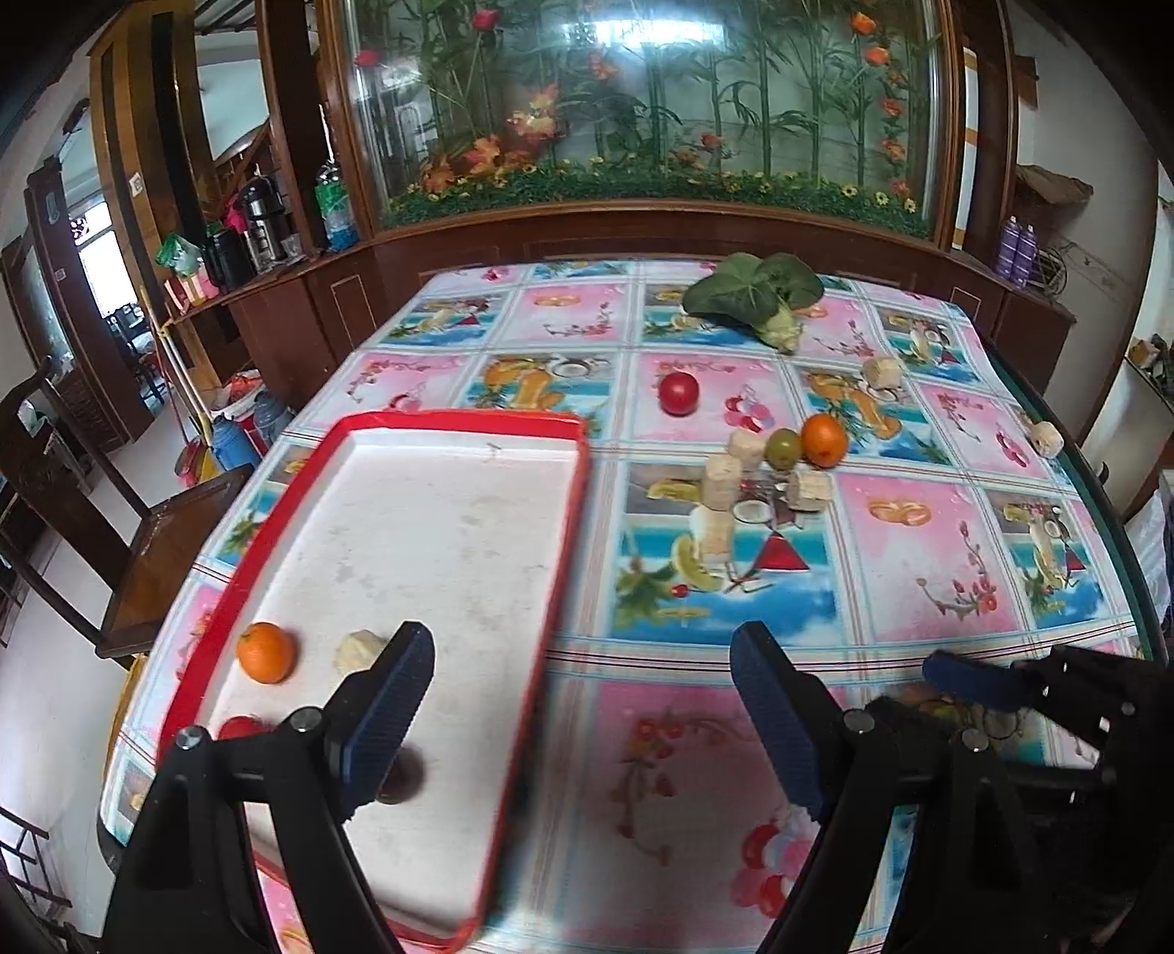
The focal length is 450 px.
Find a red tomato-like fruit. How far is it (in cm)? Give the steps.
Pixel: (679, 392)
Edges: (678, 371), (678, 416)
Apparent span = 416 - 371 = 45 px
Physical span ≈ 3.3 cm
Depth = focal length × physical span / apparent span = 450 × 3.3 / 45 = 33.0 cm
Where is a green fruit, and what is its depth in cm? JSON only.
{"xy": [784, 448], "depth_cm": 26.1}
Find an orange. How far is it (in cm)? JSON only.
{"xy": [266, 650], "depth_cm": 18.4}
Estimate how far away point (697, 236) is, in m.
1.030
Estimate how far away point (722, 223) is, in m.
0.984
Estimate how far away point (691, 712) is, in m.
0.181
